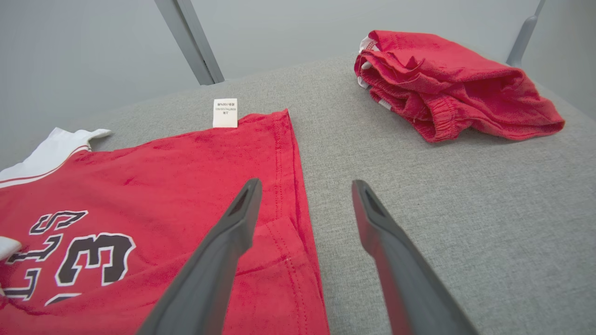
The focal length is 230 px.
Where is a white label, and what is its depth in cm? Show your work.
Location: (224, 105)
Endpoints: (225, 98), (225, 127)
Size in pixels = 127 − 98 = 29 px
True size ≈ 3.1 cm
Depth = focal length × true size ÷ size in pixels = 230 × 3.1 ÷ 29 = 24.6 cm
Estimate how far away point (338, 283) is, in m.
0.15
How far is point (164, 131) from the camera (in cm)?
30.5
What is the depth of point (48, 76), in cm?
60.0
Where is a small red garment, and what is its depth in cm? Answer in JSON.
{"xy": [452, 91], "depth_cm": 19.1}
